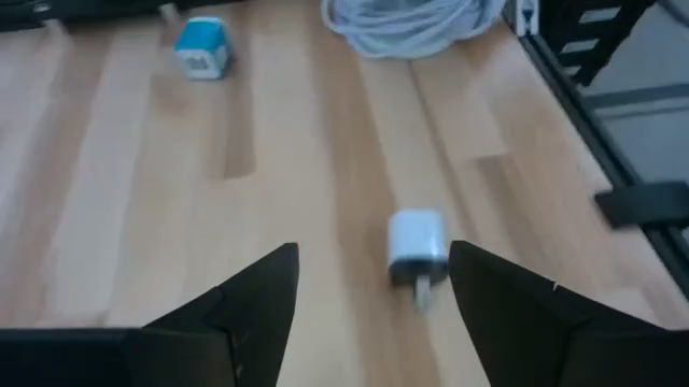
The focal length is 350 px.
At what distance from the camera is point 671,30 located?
1667 millimetres

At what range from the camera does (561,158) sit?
23.8cm

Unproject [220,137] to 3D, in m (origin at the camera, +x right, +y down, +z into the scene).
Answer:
(-0.095, -0.045, 0.261)

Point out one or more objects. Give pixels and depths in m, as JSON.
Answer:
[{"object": "cyan cube", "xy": [201, 48], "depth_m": 0.271}, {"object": "white charger-like cube", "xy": [416, 241], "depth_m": 0.179}]

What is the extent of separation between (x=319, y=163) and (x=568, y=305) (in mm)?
194

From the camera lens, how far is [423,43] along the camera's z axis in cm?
28.9

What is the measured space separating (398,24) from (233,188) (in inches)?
7.40

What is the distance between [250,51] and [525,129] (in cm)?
23.9

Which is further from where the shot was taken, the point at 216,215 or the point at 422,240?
the point at 216,215

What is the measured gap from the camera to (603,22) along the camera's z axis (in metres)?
0.432

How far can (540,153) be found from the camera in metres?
0.241

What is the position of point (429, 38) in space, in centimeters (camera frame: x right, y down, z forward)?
(6.8, -13.1, 28.6)

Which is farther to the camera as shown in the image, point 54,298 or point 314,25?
point 314,25

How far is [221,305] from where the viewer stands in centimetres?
6.5

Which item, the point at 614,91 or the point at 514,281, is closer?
the point at 514,281

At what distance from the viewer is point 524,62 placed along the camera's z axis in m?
0.289

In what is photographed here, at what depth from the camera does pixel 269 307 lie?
0.251 feet

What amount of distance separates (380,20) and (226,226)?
20.5cm
